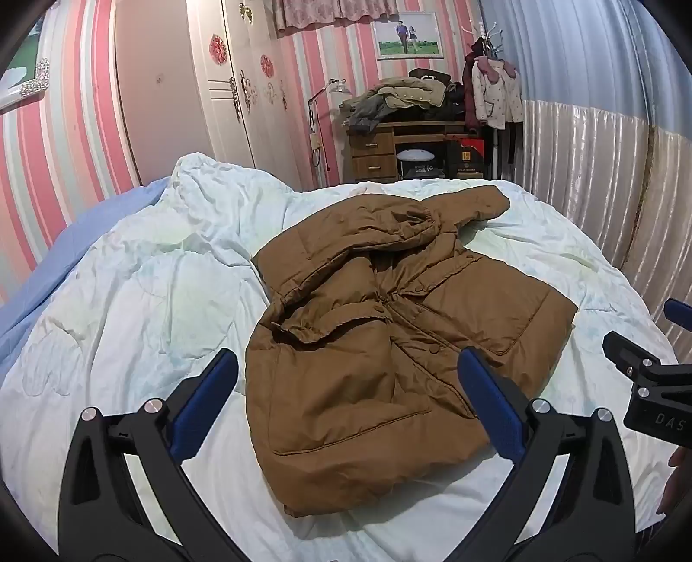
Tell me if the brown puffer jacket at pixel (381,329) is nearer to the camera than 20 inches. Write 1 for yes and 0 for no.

1

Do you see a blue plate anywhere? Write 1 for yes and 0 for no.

0

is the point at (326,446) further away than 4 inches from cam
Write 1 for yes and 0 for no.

1

